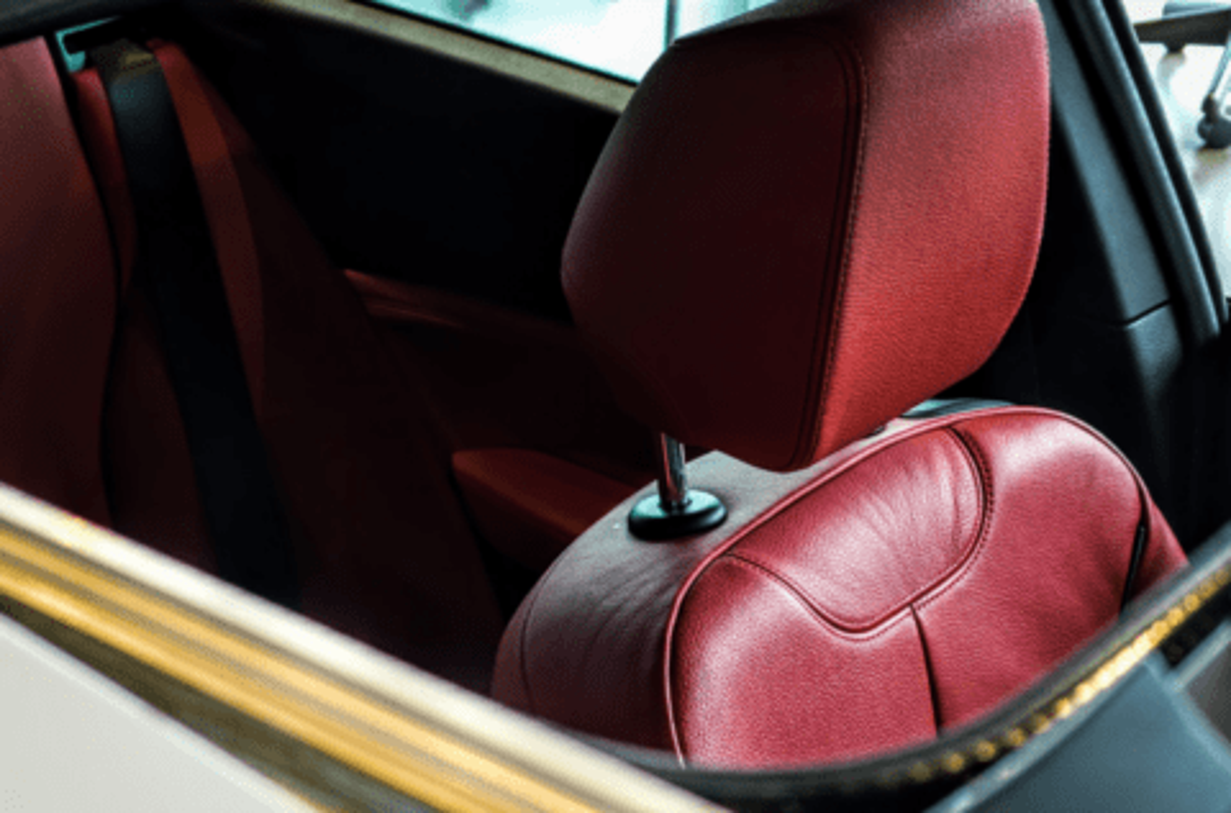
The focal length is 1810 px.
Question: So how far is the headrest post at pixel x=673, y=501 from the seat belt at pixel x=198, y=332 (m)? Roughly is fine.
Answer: 0.5 meters

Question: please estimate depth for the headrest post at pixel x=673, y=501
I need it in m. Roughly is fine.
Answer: 1.1 meters

